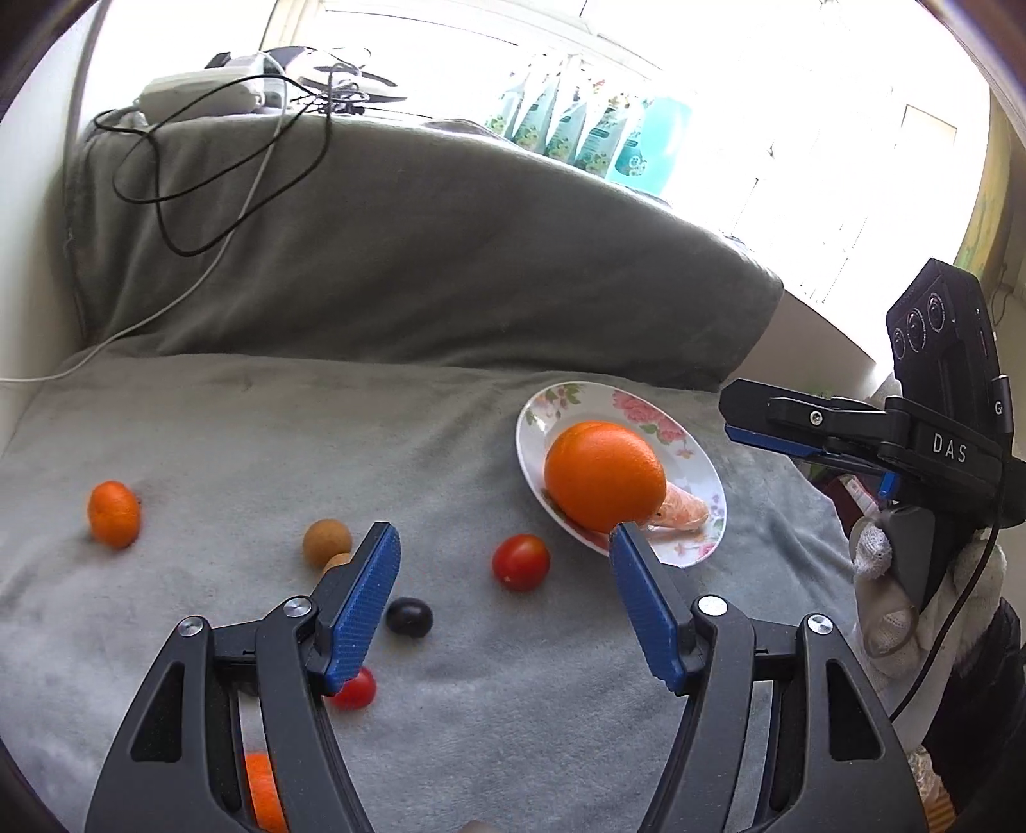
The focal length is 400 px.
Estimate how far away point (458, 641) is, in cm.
17.7
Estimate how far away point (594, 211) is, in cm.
30.6
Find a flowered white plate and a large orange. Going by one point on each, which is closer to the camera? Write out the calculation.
Flowered white plate: pixel (553, 409), depth ≈ 30.6 cm
Large orange: pixel (603, 475), depth ≈ 20.6 cm
Compare the depths: 20.6 < 30.6
Closer to the camera: large orange
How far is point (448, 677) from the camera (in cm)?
16.1
